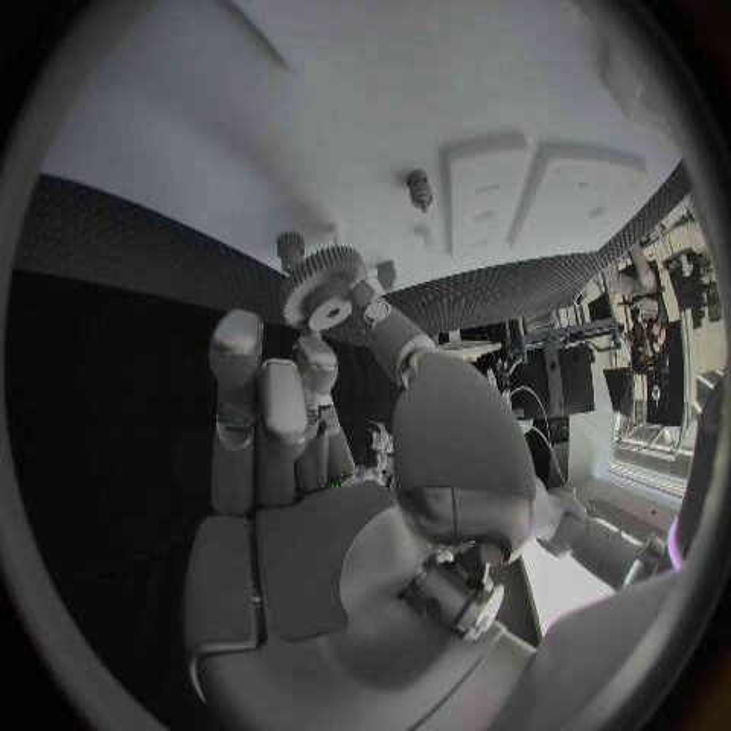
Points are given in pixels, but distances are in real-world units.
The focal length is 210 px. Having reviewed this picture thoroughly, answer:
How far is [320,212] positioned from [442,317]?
390 millimetres

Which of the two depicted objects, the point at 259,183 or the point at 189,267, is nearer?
the point at 259,183

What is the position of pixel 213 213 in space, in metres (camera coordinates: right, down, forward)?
(-0.097, -0.080, 0.101)

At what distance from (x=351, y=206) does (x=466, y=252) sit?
130mm

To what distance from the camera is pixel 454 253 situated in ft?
0.608

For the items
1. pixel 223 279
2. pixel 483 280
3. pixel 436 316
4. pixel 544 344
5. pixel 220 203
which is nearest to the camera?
pixel 220 203

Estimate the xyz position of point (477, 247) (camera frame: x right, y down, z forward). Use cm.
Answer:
(11.6, -9.3, 17.0)

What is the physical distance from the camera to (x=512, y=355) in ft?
3.378

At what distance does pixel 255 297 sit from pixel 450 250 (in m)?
0.234

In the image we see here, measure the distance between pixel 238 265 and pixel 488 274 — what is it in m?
0.311

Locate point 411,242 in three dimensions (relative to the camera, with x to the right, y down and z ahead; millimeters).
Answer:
(48, -90, 173)

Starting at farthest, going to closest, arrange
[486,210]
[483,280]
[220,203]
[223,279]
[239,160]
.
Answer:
[483,280] → [223,279] → [486,210] → [220,203] → [239,160]

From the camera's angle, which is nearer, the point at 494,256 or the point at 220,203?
the point at 220,203

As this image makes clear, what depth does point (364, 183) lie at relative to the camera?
0.108 metres

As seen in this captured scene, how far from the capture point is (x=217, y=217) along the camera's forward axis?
10.4cm

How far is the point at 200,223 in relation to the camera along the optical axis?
0.337 ft

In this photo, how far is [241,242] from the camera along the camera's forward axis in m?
0.135

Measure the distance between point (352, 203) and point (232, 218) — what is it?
0.084 meters

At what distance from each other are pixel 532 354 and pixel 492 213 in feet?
4.148

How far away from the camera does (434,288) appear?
0.290 metres

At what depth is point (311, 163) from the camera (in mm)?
89

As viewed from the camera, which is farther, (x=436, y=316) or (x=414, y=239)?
(x=436, y=316)

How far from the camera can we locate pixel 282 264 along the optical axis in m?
0.143
